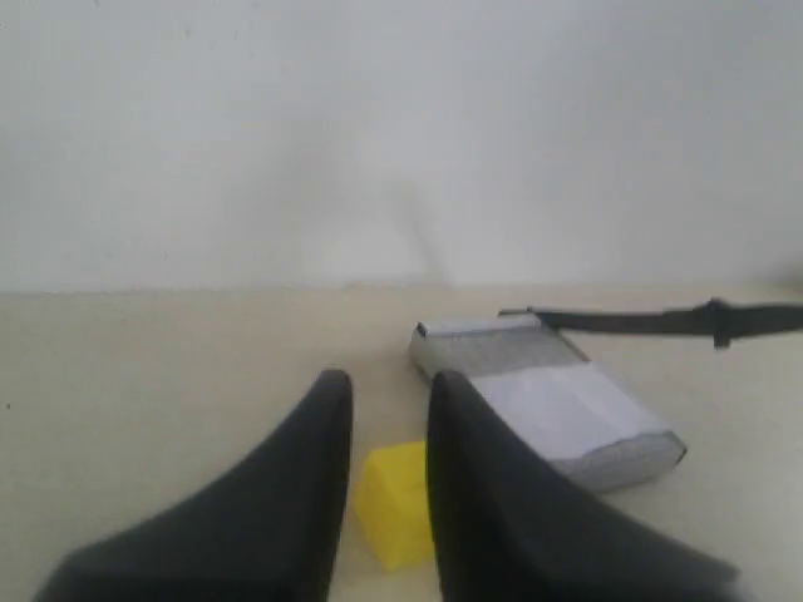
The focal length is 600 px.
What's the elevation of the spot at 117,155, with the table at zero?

16.0cm

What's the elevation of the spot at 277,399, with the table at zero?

0.0cm

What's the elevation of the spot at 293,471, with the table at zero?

31.2cm

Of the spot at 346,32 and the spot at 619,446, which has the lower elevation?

the spot at 619,446

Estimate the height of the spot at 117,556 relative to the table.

31.8cm

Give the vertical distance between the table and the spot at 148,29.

27.6cm

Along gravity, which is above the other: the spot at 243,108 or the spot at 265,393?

the spot at 243,108

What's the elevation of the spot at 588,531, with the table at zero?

32.8cm

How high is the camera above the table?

37.6cm

